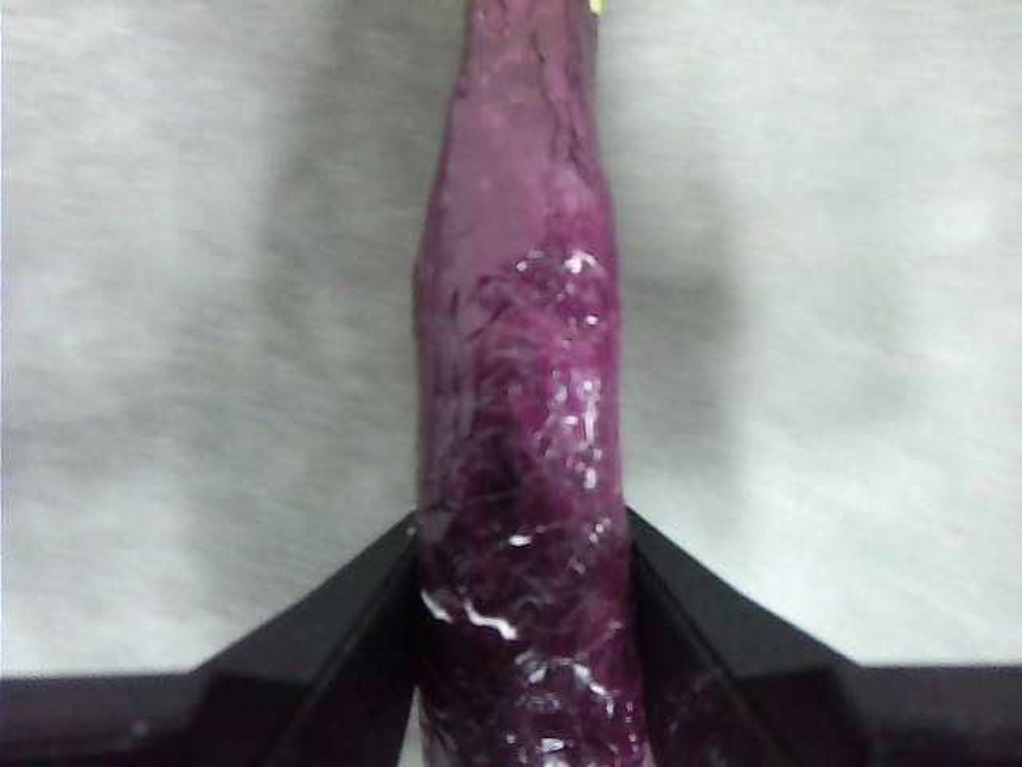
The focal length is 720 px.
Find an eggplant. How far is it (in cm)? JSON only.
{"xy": [530, 670], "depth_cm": 9.2}
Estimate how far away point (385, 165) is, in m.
0.144
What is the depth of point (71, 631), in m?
0.144
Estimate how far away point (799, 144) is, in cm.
15.1
